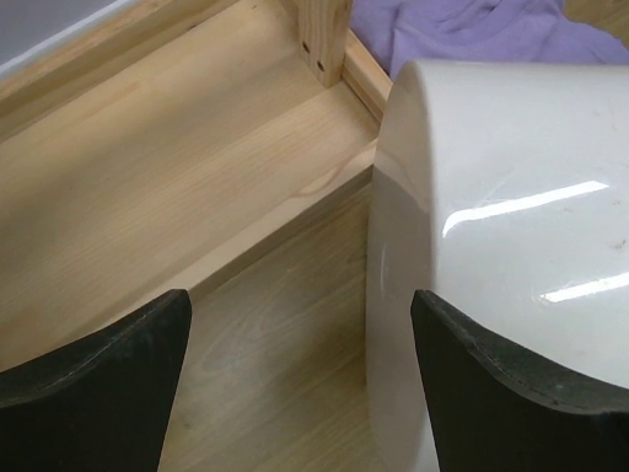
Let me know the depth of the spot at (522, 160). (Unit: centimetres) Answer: 18.0
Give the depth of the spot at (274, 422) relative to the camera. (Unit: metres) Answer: 0.394
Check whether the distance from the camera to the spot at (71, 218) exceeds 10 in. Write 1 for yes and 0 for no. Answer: 1
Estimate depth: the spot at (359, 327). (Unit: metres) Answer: 0.411
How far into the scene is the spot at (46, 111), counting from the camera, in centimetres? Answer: 43.6
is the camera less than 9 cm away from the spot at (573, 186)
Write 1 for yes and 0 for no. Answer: 0
